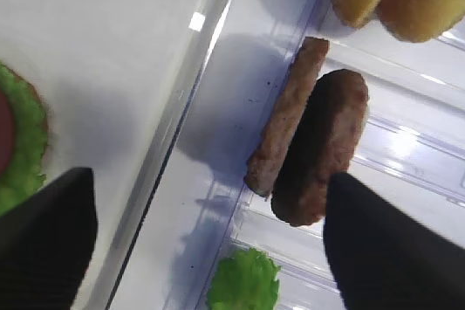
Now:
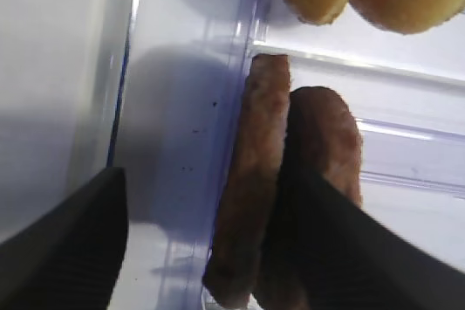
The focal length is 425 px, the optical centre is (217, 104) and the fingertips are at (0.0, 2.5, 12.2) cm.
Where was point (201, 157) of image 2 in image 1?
[251, 121]
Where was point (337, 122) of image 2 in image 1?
[356, 83]
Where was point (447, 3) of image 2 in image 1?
[441, 21]
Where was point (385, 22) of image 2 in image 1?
[399, 30]
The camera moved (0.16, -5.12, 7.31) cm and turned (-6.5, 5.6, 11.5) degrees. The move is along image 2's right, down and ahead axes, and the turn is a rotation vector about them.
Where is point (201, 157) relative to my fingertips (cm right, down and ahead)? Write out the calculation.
In image 1: (251, 121)
Lens distortion: small
Without the rotation = (251, 121) rotated by (6.5, -5.6, -11.5) degrees = (208, 70)
Parallax in y = 70 − 157 = -87 px
Pixels from centre = 70 − 104 = -34 px
Depth = (focal length × move down − pixels from centre × move ahead) ÷ parallax = (425 × (-5.12) − (-34) × 7.31) ÷ (-87) = (-2176 − (-248.54)) ÷ (-87) = -1927.46 ÷ (-87) = 22.2 cm
Right of the camera = (x − centre x) × depth ÷ focal length = (201 − 217) × 22.2 ÷ 425 = -0.8 cm
Down from the camera = (y − centre y) × depth ÷ focal length = (157 − 104) × 22.2 ÷ 425 = 2.8 cm
Offset = (right, down, depth) − fingertips = (-0.8, 2.8, 22.2) − (0.0, 2.5, 12.2) = (-0.8, 0.3, 10.0) cm
If I closed now, would that point be between the fingertips? no
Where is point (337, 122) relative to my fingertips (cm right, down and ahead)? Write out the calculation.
In image 1: (356, 83)
Lens distortion: small
Without the rotation = (356, 83) rotated by (6.5, -5.6, -11.5) degrees = (302, 13)
Parallax in y = 13 − 122 = -109 px
Pixels from centre = 13 − 104 = -91 px
Depth = (focal length × move down − pixels from centre × move ahead) ÷ parallax = (425 × (-5.12) − (-91) × 7.31) ÷ (-109) = (-2176 − (-665.21)) ÷ (-109) = -1510.79 ÷ (-109) = 13.9 cm
Right of the camera = (x − centre x) × depth ÷ focal length = (337 − 217) × 13.9 ÷ 425 = 3.9 cm
Down from the camera = (y − centre y) × depth ÷ focal length = (122 − 104) × 13.9 ÷ 425 = 0.6 cm
Offset = (right, down, depth) − fingertips = (3.9, 0.6, 13.9) − (0.0, 2.5, 12.2) = (3.9, -1.9, 1.7) cm
If I closed now, would that point be between the fingertips? no
